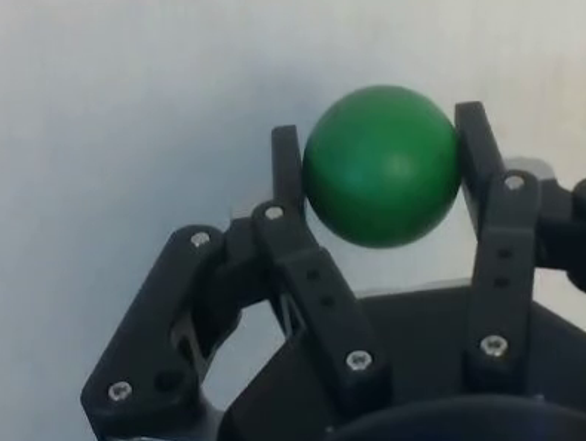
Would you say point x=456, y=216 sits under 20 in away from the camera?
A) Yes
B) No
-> A
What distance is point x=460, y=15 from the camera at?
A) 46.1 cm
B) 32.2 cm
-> B
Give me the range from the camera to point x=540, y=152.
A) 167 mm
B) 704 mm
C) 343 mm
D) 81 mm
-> C
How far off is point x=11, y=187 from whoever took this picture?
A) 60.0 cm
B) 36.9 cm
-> B
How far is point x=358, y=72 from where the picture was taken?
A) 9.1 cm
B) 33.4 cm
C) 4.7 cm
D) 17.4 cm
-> B
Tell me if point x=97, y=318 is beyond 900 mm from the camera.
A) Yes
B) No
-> B
